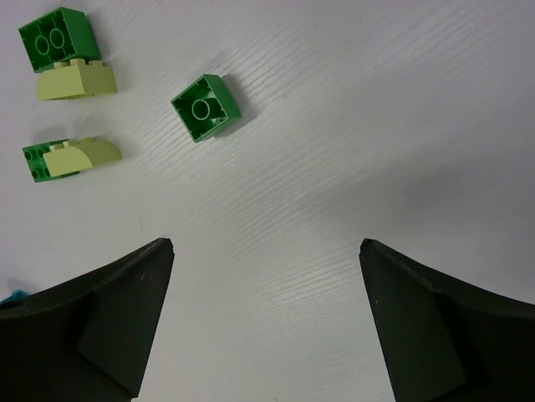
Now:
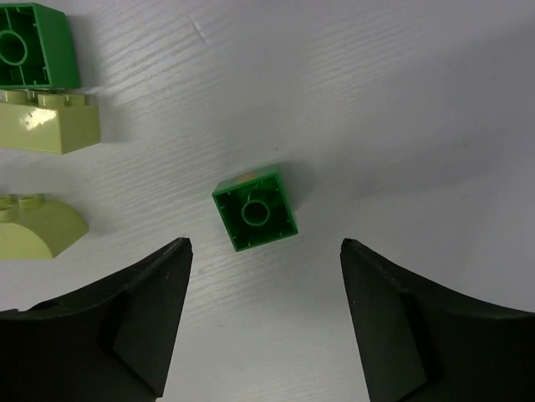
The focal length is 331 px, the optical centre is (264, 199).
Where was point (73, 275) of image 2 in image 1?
[120, 193]
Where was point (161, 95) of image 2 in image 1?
[143, 49]
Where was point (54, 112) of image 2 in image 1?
[76, 66]
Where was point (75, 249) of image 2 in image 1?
[118, 174]
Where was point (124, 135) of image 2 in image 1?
[129, 83]
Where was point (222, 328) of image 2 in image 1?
[218, 224]
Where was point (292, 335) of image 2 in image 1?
[270, 224]
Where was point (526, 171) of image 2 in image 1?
[426, 24]
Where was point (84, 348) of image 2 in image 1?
on the gripper
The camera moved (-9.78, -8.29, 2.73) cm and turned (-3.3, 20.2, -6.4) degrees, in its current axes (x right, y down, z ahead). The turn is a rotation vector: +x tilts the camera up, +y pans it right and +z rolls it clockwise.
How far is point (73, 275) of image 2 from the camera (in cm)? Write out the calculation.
Match in image 1: (120, 193)
Lens distortion: small
With the camera's turn undone = (120, 193) rotated by (3.3, -20.2, 6.4) degrees = (-50, 141)
Disparity in y = 141 - 275 = -134 px
Pixels from centre = 141 - 199 = -58 px
Depth = (focal length * move down - pixels from centre * move ahead) / disparity = (331 * (-8.29) - (-58) * 2.73) / (-134) = (-2743.99 - (-158.34)) / (-134) = -2585.65 / (-134) = 19.3 cm
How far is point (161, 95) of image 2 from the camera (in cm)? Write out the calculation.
Match in image 1: (143, 49)
Lens distortion: small
With the camera's turn undone = (143, 49) rotated by (3.3, -20.2, 6.4) degrees = (2, -35)
Disparity in x = 2 - 161 = -159 px
Pixels from centre = 2 - 264 = -262 px
Depth = (focal length * move right - pixels from centre * move ahead) / disparity = (331 * (-9.78) - (-262) * 2.73) / (-159) = (-3237.18 - (-715.26)) / (-159) = -2521.92 / (-159) = 15.9 cm
